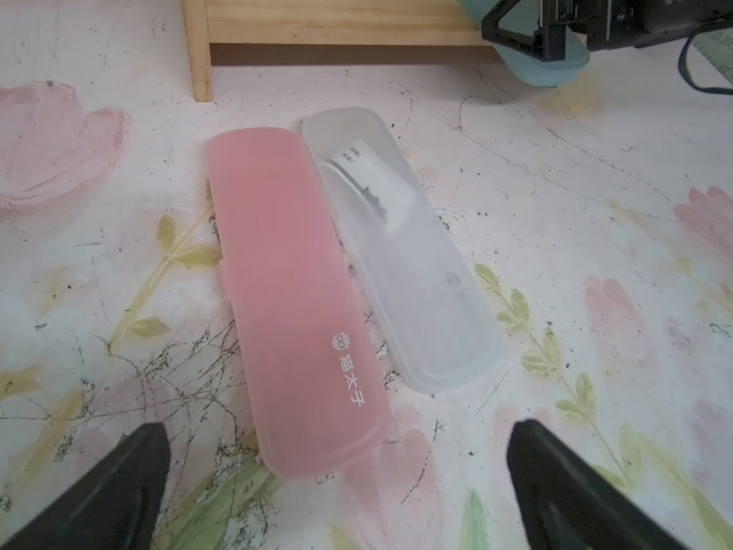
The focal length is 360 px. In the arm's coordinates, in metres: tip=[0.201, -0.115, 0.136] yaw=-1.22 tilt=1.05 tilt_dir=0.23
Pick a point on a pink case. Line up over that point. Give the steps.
Pink case: at (293, 286)
Spot straight below the gripper: (296, 462)
Gap right in the image ≈ -0.007 m
Gap up in the image ≈ 0.088 m
Image right, in the arm's axes = (cos(yaw), sin(yaw)) = (cos(-1.22), sin(-1.22)) = (0.344, -0.939)
Image up, in the arm's axes = (-sin(yaw), cos(yaw)) = (0.939, 0.344)
Move = gap right × image right + gap up × image up = -0.007 × (0.344, -0.939) + 0.088 × (0.939, 0.344) = (0.080, 0.037) m
New position = tip + move = (0.201, -0.115) + (0.080, 0.037) = (0.281, -0.078) m
Length of the move = √(0.080² + 0.037²) = 0.088 m
Lined up before moving (within 0.02 m)? 0.088 ≥ 0.02, so no
